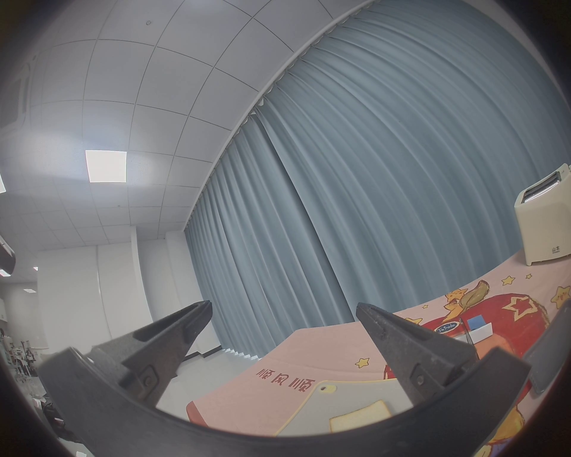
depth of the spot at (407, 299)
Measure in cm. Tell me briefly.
It's about 75.7 cm away.
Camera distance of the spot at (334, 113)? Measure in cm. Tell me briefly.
96.9 cm, roughly.
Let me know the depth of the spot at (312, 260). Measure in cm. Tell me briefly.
Around 115.8 cm.
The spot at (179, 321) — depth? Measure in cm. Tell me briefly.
Close to 6.0 cm.
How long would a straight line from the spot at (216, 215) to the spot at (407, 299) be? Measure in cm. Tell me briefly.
Estimated: 236.5 cm.
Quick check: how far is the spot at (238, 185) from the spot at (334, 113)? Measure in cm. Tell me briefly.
About 126.0 cm, straight-line.
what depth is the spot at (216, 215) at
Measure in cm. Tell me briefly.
Its depth is about 217.0 cm.
